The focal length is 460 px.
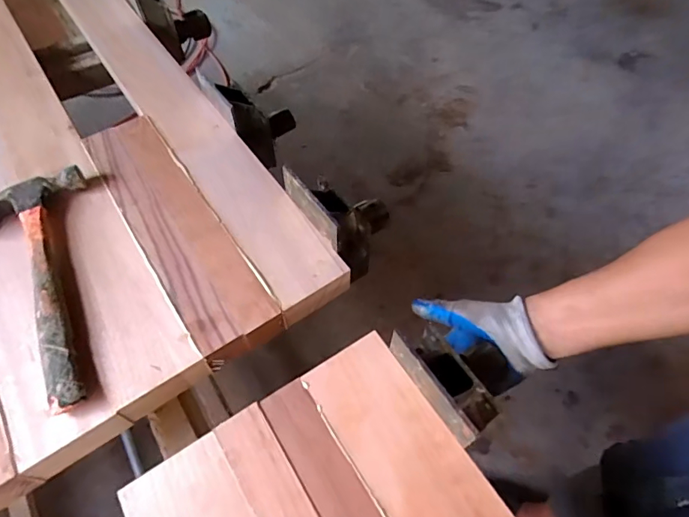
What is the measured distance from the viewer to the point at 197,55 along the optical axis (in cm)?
179.6

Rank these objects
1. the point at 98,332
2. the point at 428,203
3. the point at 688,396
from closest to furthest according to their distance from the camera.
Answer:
the point at 98,332, the point at 688,396, the point at 428,203

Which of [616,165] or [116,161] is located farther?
[616,165]

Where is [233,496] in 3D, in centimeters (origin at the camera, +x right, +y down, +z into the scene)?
(-9.5, 20.3, 40.2)

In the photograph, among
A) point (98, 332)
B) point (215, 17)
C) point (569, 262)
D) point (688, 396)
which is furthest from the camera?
point (215, 17)

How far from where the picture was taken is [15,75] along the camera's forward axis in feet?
2.271

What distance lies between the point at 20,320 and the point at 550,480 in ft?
4.021

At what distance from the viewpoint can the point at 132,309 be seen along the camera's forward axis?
493 mm

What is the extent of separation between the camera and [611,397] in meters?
1.238

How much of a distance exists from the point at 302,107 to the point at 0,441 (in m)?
1.635

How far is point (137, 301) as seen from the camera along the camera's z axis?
0.499 m

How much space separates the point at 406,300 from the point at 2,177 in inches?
43.12

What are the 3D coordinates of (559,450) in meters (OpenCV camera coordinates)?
(0.558, 0.496, 1.220)

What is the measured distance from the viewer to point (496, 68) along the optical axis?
175.5 cm

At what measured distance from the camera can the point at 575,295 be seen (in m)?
0.469

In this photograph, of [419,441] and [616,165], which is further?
[616,165]

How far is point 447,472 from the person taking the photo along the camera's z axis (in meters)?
0.415

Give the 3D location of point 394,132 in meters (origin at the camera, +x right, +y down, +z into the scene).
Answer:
(0.183, -0.467, 1.691)

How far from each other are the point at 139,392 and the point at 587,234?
1430 mm

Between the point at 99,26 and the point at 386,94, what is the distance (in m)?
1.191

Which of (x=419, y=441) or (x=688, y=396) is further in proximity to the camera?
(x=688, y=396)

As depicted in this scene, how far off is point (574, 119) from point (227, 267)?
1576mm

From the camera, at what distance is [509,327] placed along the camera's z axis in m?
0.502
